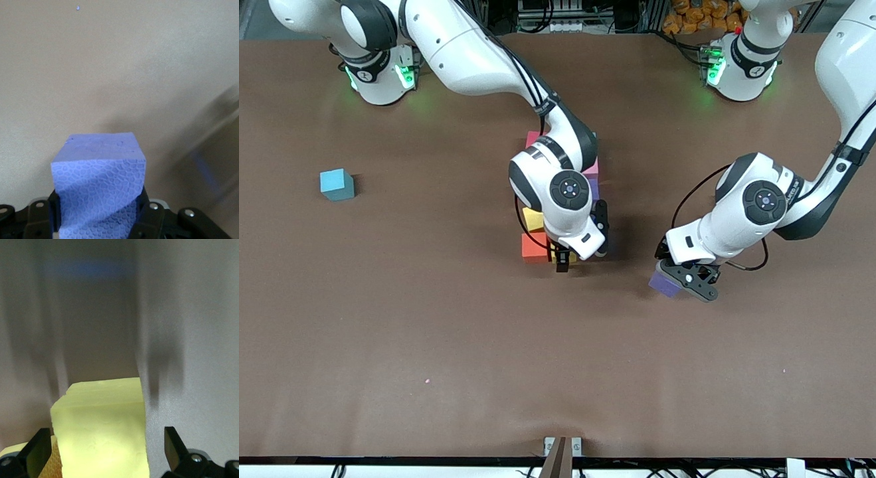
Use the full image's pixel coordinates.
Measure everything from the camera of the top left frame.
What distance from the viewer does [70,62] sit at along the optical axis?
9.90 inches

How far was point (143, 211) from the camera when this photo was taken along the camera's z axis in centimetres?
11.0

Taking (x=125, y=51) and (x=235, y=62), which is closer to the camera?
(x=125, y=51)

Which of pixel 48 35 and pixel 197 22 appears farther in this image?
pixel 197 22

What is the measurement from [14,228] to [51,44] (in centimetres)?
21.7

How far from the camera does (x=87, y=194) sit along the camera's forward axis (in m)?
0.121

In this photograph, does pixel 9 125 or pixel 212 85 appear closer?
pixel 9 125

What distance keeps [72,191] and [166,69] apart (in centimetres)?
21.2

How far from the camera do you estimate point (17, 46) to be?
0.792 feet

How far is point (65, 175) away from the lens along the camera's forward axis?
118 millimetres

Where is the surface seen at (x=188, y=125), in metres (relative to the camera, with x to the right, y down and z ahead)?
(0.098, 0.009, 0.275)

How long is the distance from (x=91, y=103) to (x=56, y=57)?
0.247ft

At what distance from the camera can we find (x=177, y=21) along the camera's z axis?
0.273 metres

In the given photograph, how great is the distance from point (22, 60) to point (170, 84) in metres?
0.199

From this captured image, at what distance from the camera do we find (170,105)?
0.271m

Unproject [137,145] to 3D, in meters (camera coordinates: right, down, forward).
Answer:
(0.013, 0.019, 0.141)

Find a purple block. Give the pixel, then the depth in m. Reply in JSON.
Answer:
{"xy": [98, 185], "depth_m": 0.121}

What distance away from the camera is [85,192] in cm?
12.1
